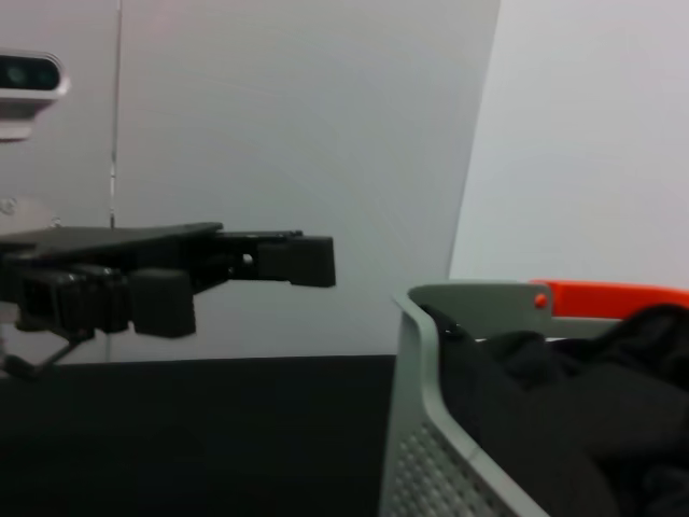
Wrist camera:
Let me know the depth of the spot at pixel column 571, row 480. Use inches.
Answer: Around 10.2 inches.
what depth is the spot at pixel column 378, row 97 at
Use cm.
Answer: Close to 73.0 centimeters.
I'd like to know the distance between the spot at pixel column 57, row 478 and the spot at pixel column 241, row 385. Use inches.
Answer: Close to 8.7 inches.
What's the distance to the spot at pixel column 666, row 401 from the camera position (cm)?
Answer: Its depth is about 32.0 centimeters.
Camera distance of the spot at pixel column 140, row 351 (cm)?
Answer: Somewhere near 70.3 centimeters.
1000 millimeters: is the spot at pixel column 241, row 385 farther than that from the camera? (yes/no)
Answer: no
